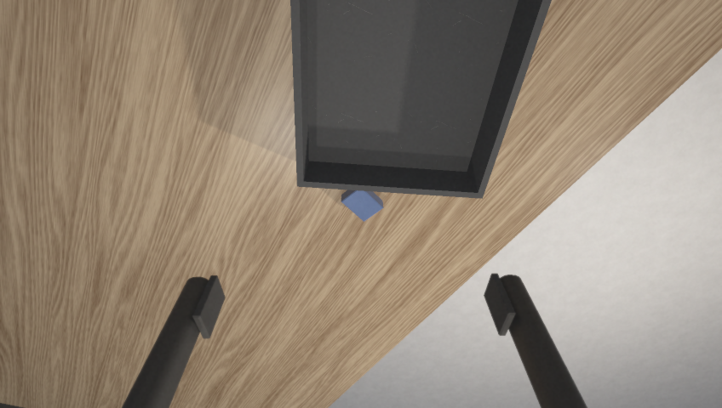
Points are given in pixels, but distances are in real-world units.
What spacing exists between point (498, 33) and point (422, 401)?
271.3cm

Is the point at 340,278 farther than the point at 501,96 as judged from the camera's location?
Yes

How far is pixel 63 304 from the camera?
1.975 ft

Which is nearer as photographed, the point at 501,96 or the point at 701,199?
the point at 501,96

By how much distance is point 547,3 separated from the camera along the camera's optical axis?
0.949ft

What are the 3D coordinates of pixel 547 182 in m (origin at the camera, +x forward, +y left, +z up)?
(0.457, -0.253, 0.030)

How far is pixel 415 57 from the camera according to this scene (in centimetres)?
36.2

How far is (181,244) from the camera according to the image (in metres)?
0.520

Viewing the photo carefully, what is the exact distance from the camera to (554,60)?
14.44 inches

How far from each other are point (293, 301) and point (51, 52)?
464 mm

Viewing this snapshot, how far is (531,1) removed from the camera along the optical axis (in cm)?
30.6

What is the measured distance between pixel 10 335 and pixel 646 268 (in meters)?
2.353

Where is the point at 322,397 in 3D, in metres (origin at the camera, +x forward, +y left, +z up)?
(0.803, 0.093, -0.463)

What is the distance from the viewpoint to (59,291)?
0.582m

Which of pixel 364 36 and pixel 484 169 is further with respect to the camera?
pixel 484 169

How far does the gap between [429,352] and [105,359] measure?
181.0cm

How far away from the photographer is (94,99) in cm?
39.0
